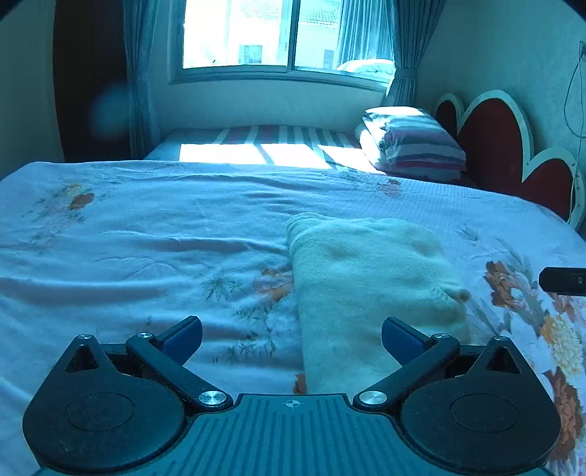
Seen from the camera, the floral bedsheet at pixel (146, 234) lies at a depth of 374 millimetres.
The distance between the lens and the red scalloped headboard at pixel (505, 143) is 1046 millimetres.
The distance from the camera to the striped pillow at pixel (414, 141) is 1250 millimetres.
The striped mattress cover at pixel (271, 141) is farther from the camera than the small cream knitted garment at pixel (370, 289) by 1368 millimetres.
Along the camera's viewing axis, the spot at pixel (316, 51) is 1641 millimetres out.
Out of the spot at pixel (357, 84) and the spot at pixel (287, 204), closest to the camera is the spot at pixel (287, 204).
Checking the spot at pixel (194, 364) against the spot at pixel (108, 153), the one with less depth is the spot at pixel (194, 364).
